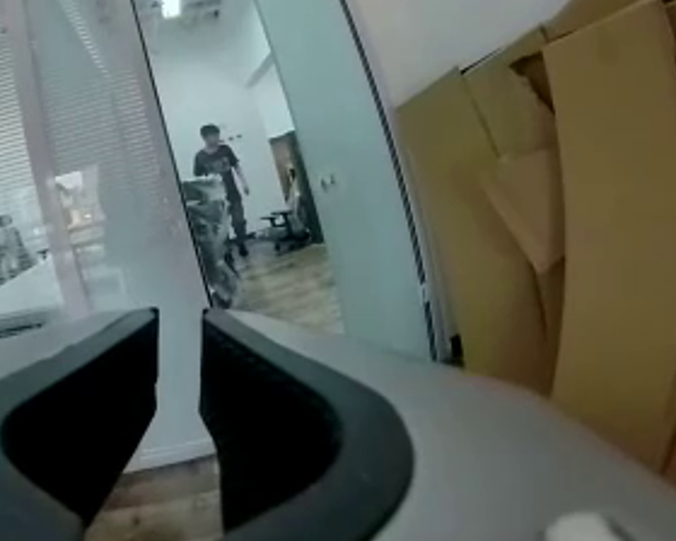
**What's the z-distance of the spot at pixel (443, 119) from the camera, in centimeters? Round it.**
About 116 centimetres.

**From where this photo was taken, how far away is the spot at pixel (1, 131), in centimeters? Round it.**
About 79 centimetres.

**Range to the spot at pixel (264, 165), in centimeters? Round it.**
About 126 centimetres.

**The spot at pixel (61, 59) — depth, in centimeters? Round it.**
About 82 centimetres.

**In the actual world, the spot at pixel (1, 131) is how far from the spot at pixel (3, 117), in centimeters? Round it.**
About 5 centimetres.

**At what distance from the camera does the spot at pixel (3, 117) appear, in centimeters? Round it.**
About 78 centimetres.

